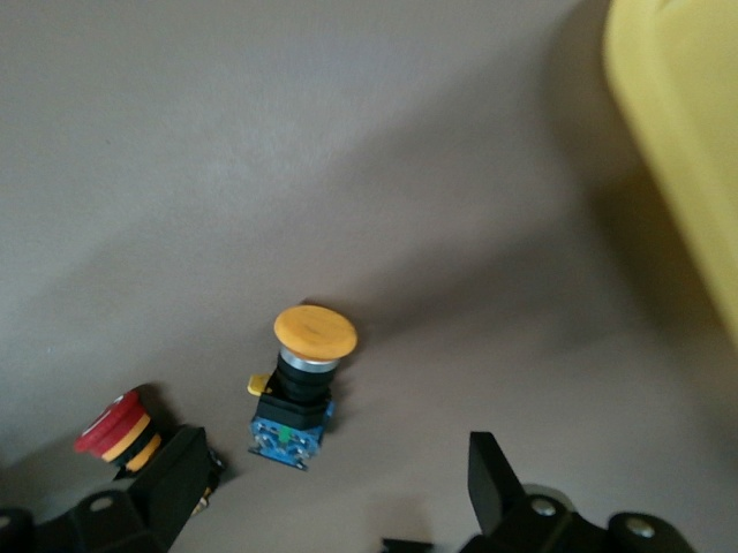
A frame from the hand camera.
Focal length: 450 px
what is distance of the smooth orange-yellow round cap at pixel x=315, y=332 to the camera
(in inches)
8.2 in
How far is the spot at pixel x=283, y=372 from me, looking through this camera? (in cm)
21.1 cm
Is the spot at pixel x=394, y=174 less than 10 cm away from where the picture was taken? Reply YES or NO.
NO
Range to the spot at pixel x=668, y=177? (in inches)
6.3 in
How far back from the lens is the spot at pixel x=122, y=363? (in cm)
25.3 cm
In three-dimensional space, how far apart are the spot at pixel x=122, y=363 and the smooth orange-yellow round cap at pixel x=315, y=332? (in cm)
12.7 cm
